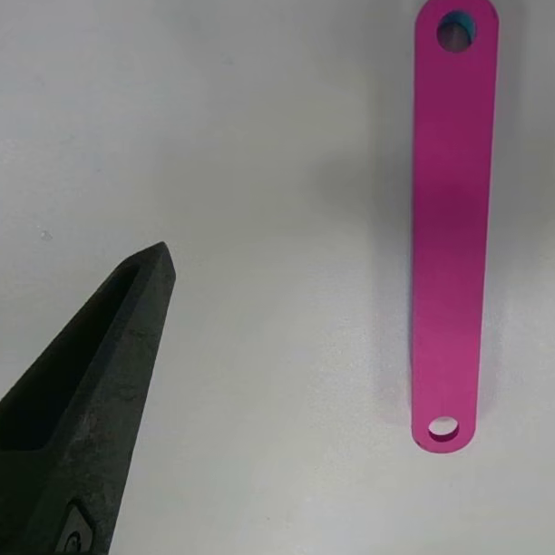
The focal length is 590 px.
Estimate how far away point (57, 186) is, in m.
0.16
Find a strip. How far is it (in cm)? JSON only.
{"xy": [452, 219], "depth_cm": 15.7}
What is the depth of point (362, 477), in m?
0.20
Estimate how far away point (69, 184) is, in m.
0.16
